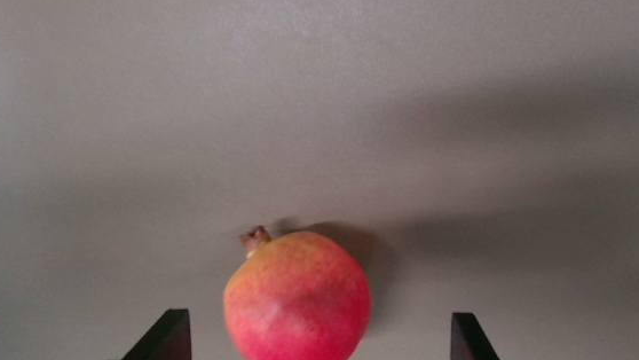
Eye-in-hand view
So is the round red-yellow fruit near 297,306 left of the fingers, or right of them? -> left
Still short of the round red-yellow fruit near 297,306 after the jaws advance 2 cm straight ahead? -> yep
